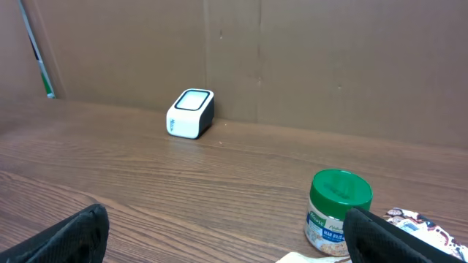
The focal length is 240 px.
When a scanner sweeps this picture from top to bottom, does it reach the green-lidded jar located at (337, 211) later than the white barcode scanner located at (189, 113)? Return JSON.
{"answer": "yes"}
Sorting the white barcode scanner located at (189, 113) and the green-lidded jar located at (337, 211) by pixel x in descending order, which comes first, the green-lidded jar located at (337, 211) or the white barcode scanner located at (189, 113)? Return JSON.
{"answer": "the green-lidded jar"}
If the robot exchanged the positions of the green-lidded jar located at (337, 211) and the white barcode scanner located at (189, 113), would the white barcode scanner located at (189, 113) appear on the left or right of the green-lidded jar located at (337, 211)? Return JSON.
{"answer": "right"}
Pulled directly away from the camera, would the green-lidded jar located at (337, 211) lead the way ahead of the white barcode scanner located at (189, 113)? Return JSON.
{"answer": "no"}
